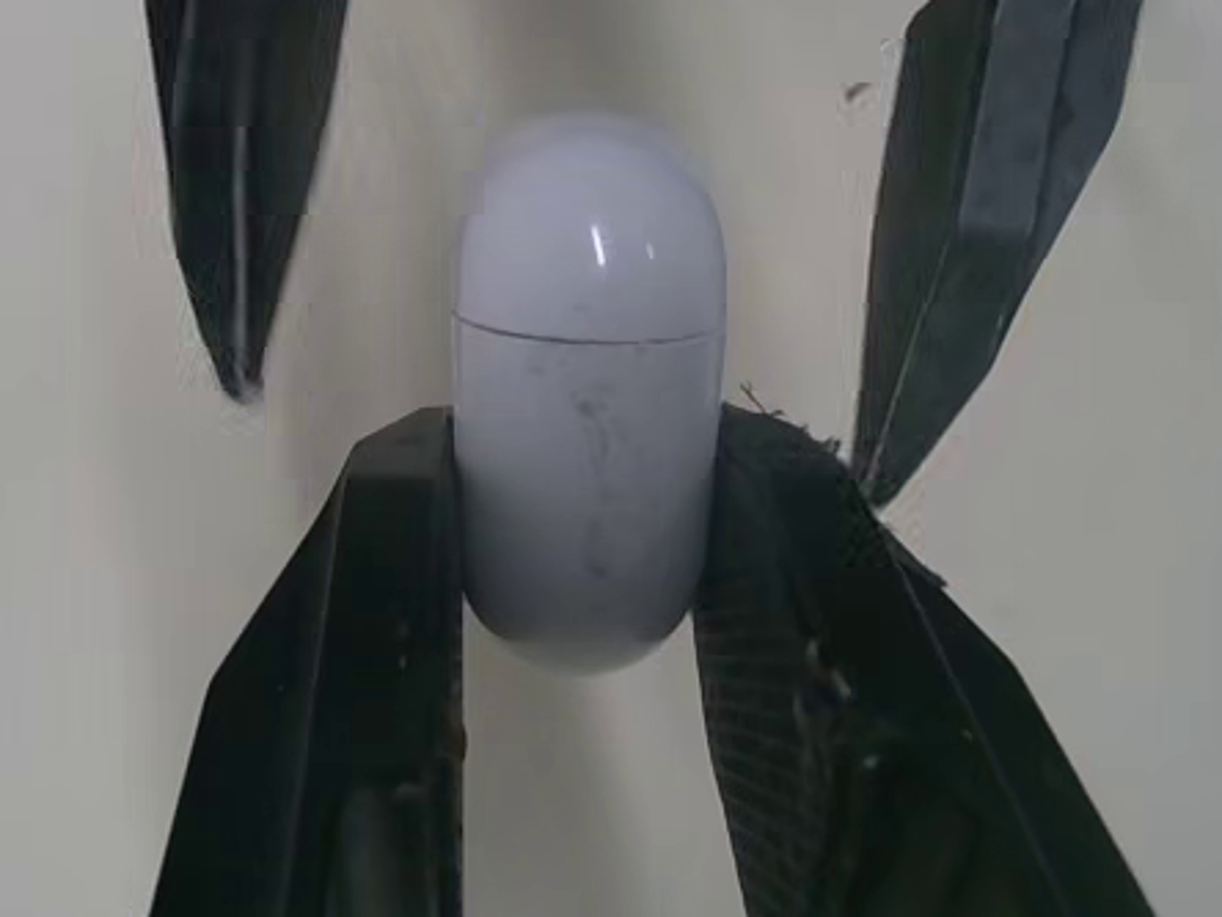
So how far away from us is the earbud case in this picture? [millimeters] A rough figure will do.

Approx. 76 mm.

Could you tell me how long the earbud case is in the real world? [millimeters] A rough figure will do.

Approx. 43 mm.

How wide is the earbud case, for grasping purposes? [millimeters] A rough figure will do.

Approx. 20 mm.

